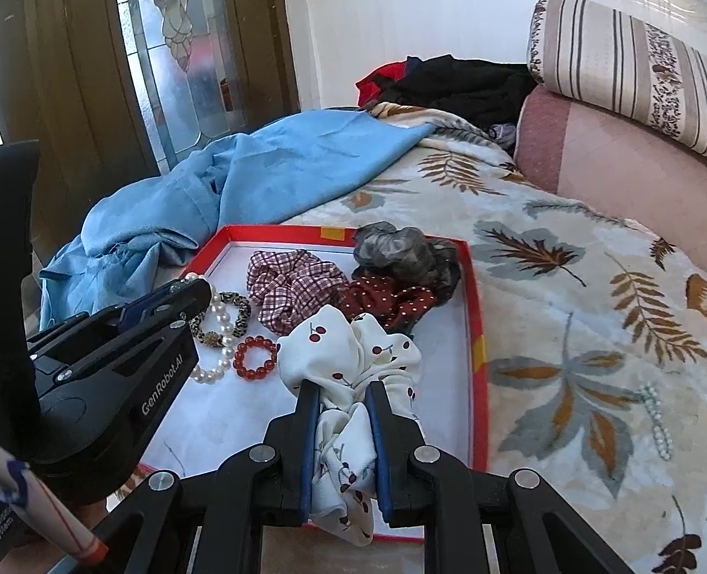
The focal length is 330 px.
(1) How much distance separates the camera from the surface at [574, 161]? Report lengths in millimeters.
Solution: About 471 millimetres.
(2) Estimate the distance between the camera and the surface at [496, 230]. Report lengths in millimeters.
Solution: About 381 millimetres.
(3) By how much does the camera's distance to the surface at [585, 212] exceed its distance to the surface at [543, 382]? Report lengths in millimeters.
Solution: By about 207 millimetres.
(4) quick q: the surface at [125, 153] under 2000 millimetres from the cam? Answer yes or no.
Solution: Yes.
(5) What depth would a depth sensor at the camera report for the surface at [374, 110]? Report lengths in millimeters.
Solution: I'd estimate 700 millimetres.
